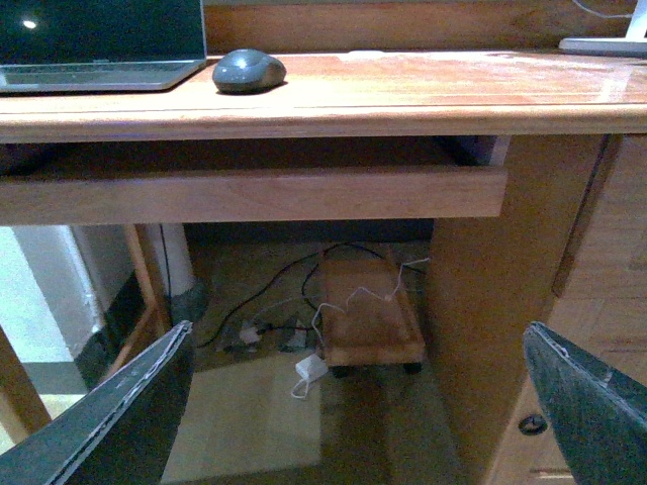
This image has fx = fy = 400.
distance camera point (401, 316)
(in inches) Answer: 41.6 in
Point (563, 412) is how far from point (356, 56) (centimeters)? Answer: 60.5 cm
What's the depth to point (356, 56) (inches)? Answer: 23.6 in
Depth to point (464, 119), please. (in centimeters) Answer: 33.0 cm
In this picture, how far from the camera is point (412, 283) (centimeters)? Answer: 129.5 cm
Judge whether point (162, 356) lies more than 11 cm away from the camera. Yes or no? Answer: No
